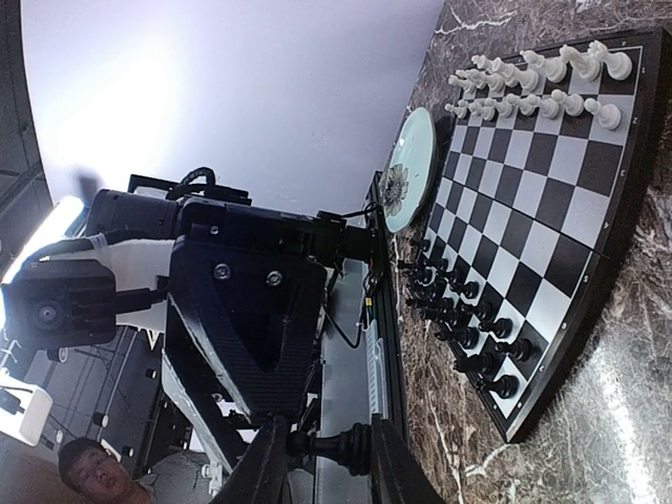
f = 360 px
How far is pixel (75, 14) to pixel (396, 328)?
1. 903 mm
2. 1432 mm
1. 903 mm
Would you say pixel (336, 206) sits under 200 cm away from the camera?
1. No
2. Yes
2. Yes
